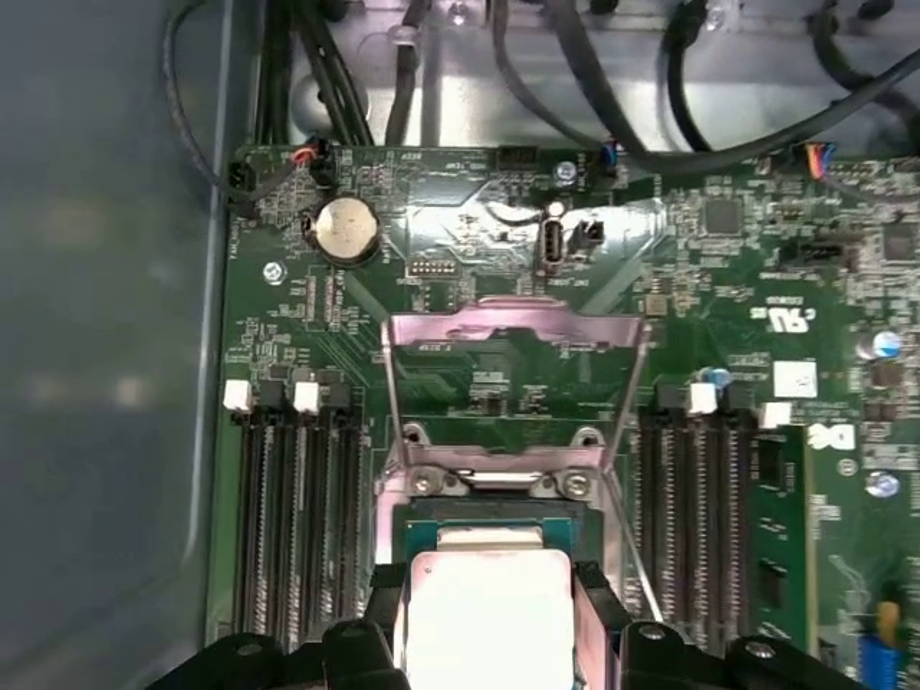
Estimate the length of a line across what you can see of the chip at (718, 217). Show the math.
True size ≈ 1.2 cm
Edge pixels: (703, 217), (741, 217)
Size in pixels = 741 − 703 = 38 px
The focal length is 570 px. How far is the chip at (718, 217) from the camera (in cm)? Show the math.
Distance = focal length × true size ÷ size in pixels = 570 × 1.2 ÷ 38 = 18.0 cm
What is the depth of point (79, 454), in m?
0.121
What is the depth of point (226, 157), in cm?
18.6
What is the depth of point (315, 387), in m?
0.164
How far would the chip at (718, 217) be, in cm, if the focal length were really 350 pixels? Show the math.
Distance = focal length × true size ÷ size in pixels = 350 × 1.2 ÷ 38 = 11.1 cm
